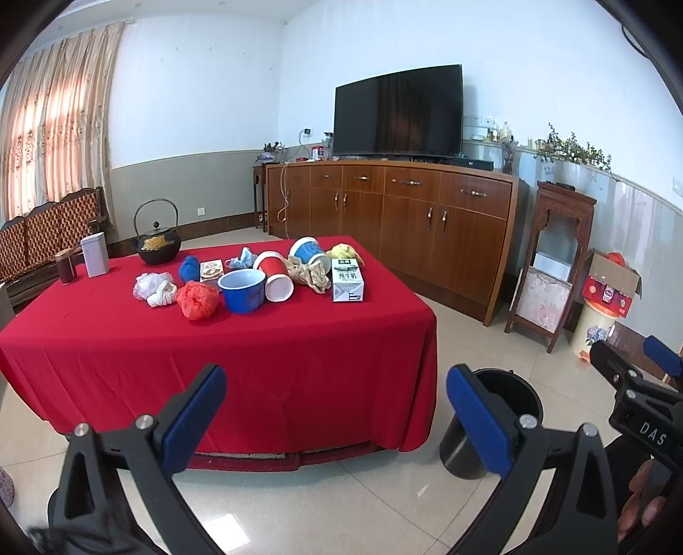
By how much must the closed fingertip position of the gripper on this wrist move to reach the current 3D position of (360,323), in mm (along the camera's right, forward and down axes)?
(42, 278, 17)

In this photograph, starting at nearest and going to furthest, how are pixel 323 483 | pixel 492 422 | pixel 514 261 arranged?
1. pixel 492 422
2. pixel 323 483
3. pixel 514 261

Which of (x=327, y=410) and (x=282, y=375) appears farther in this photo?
(x=327, y=410)

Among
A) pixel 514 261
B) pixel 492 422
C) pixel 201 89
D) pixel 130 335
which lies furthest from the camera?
pixel 201 89

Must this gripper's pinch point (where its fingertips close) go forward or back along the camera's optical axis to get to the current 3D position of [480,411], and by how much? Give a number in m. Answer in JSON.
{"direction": "back", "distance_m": 0.053}

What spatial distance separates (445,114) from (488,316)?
1.232 metres

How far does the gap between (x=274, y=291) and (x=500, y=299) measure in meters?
1.265

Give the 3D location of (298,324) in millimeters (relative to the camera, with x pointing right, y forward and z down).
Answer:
(-55, 397, 51)

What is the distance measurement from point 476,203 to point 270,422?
123.2 centimetres

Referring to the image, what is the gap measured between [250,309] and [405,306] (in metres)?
0.265

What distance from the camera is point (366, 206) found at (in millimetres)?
1619

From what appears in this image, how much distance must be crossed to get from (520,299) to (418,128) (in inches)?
48.32

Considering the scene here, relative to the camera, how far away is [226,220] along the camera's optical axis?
283.4cm

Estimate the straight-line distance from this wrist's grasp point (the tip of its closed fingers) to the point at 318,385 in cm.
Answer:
32.8

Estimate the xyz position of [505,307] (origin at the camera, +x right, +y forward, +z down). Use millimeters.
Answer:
(1077, 1386, 100)

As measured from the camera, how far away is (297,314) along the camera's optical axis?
42.3 centimetres

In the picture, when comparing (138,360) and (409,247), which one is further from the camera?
(409,247)

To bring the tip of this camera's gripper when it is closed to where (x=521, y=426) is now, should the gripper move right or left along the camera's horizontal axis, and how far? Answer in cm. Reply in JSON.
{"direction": "right", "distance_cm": 6.2}

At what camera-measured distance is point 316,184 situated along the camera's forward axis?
1.919 metres

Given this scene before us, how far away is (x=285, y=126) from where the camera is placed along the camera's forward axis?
267.0 cm

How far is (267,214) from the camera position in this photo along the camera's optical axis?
262.8cm

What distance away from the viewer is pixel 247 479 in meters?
0.517

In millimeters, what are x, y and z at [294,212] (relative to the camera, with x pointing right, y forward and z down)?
(-360, 2255, -708)

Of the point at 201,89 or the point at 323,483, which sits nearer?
the point at 323,483

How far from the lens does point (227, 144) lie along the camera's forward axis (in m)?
2.490

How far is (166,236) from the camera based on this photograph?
63.4 cm

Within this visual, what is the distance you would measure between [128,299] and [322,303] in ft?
1.428
